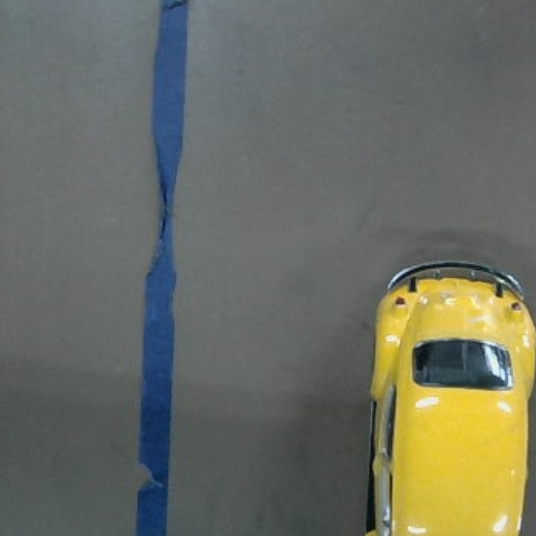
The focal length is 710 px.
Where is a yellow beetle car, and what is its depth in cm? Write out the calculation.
Pixel: (456, 334)
Edge pixels: (372, 458), (526, 469)
Size in the image = sqrt((526 - 372)^2 + (469 - 458)^2) = 154 px
Real size: about 4.3 cm
Depth = focal length * real size / size in the image = 710 * 4.3 / 154 = 19.8 cm
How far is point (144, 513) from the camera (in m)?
0.236
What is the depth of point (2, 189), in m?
0.229
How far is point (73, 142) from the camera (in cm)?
22.7
